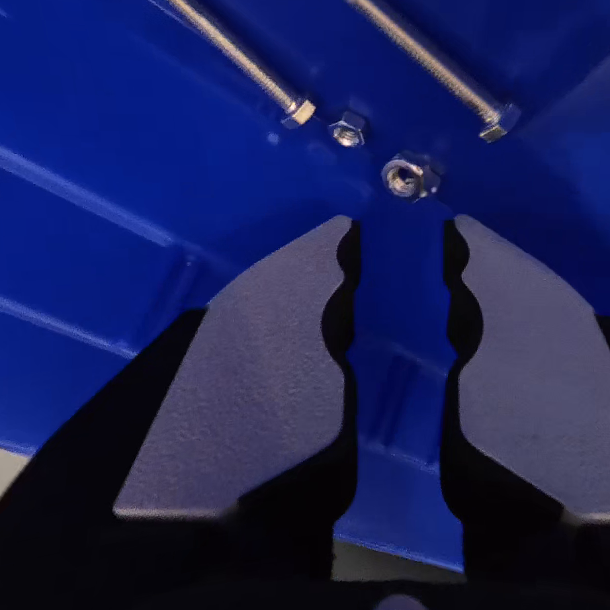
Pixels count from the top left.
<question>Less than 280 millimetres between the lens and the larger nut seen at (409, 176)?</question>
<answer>yes</answer>
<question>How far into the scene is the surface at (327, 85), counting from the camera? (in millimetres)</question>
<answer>approx. 132 millimetres</answer>
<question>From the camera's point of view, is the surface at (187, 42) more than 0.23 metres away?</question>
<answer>no</answer>
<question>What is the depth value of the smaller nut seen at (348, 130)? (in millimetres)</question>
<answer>approx. 143 millimetres</answer>
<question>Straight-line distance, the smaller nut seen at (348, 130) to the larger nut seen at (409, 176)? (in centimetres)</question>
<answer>approx. 2.2 centimetres</answer>
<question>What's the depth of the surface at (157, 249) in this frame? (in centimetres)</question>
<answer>approx. 13.3 centimetres</answer>
